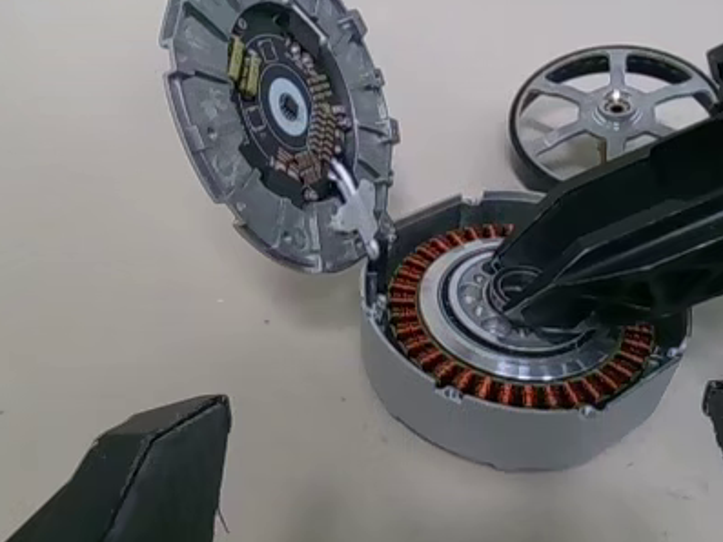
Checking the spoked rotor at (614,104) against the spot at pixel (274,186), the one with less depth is the spot at pixel (274,186).
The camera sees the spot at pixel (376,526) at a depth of 16.6cm.
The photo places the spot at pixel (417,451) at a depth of 18.4cm.
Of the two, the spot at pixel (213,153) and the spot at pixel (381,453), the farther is the spot at pixel (381,453).
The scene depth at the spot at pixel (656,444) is 18.6cm.
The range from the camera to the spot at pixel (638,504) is 17.3cm.
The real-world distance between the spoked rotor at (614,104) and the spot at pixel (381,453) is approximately 15.0cm.
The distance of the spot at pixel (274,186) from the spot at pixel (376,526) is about 8.4cm.
